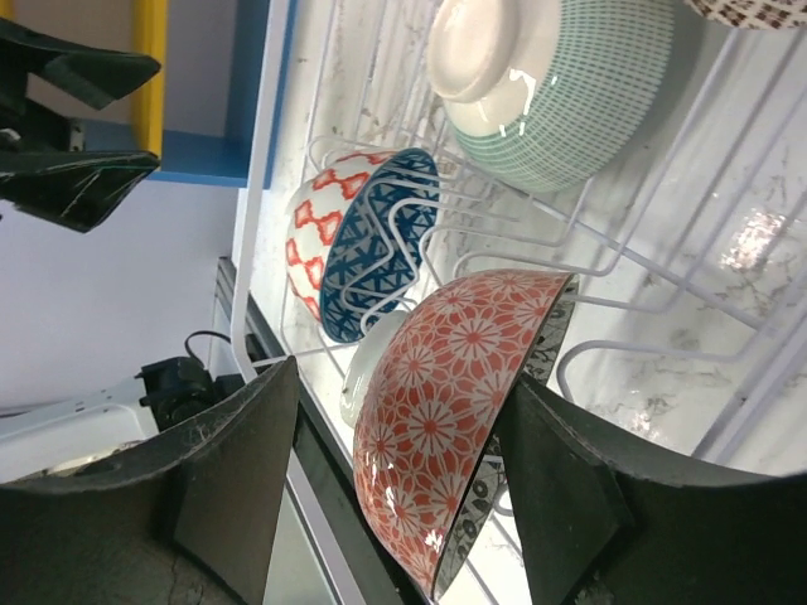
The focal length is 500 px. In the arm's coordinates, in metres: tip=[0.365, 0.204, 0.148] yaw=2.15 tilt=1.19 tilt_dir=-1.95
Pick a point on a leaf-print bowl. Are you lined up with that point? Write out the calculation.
Leaf-print bowl: at (449, 366)
Where the gripper would land if it went straight down: (395, 372)
Error right in the image ~ 0.020 m
Error up in the image ~ 0.004 m
Image right, in the arm's axes = (cos(yaw), sin(yaw)) = (cos(2.15), sin(2.15)) = (-0.547, 0.837)
Image up, in the arm's axes = (-sin(yaw), cos(yaw)) = (-0.837, -0.547)
Move = error right * image right + error up * image up = 0.020 * (-0.547, 0.837) + 0.004 * (-0.837, -0.547) = (-0.014, 0.015) m
Target = tip + move = (0.365, 0.204) + (-0.014, 0.015) = (0.351, 0.219) m
Length of the move = sqrt((-0.014)**2 + 0.015**2) = 0.021 m
Lined up (within 0.02 m)? 0.021 >= 0.02, so no
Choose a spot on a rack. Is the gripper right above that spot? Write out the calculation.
Rack: at (682, 238)
Where the gripper would land if it went straight down: (395, 372)
Error right in the image ~ 0.021 m
Error up in the image ~ 0.047 m
Image right, in the arm's axes = (cos(yaw), sin(yaw)) = (cos(2.15), sin(2.15)) = (-0.547, 0.837)
Image up, in the arm's axes = (-sin(yaw), cos(yaw)) = (-0.837, -0.547)
Move = error right * image right + error up * image up = 0.021 * (-0.547, 0.837) + 0.047 * (-0.837, -0.547) = (-0.051, -0.008) m
Target = tip + move = (0.365, 0.204) + (-0.051, -0.008) = (0.314, 0.196) m
Length of the move = sqrt((-0.051)**2 + (-0.008)**2) = 0.052 m
Lined up (within 0.02 m)? 0.052 >= 0.02, so no
